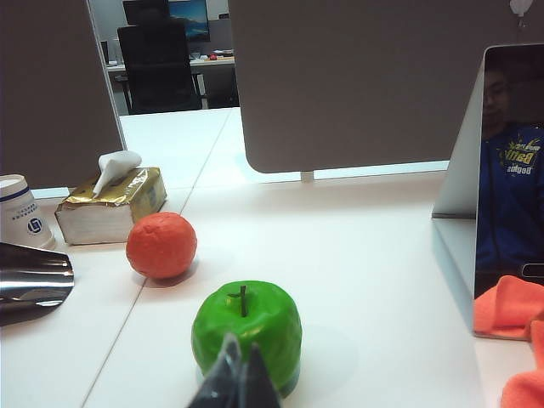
If the gripper moved a little to the left in this view, would it get closer to the orange ball?

Yes

If they were matching objects, which would take up fewer pixels in this wrist-camera shot, the orange ball or the green apple?

The orange ball

Is the orange ball neither right of the centre nor in the exact middle of the photo?

Yes

Suppose the image is a map with north at the bottom. Is the orange ball north of the green apple?

No

If a ripple spread out evenly in all directions from the camera, which object would it pass second, the orange ball or the green apple?

The orange ball

If I flick the tissue box at x=110, y=204 sideways toward whichever left-or-right border of the image is farthest, does it go right or left?

Right

